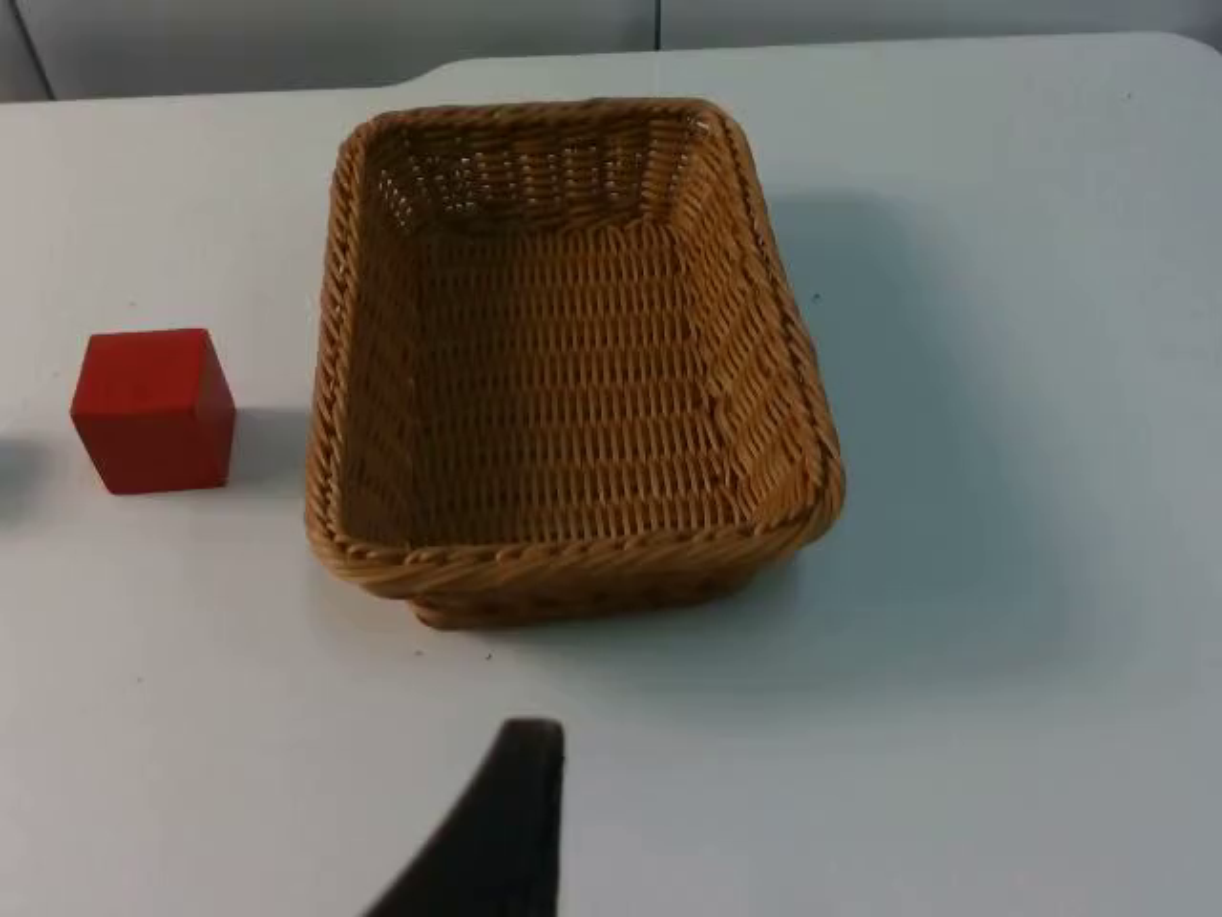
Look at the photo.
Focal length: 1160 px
> Across, is the red cube bigger than 0.029 m?
Yes
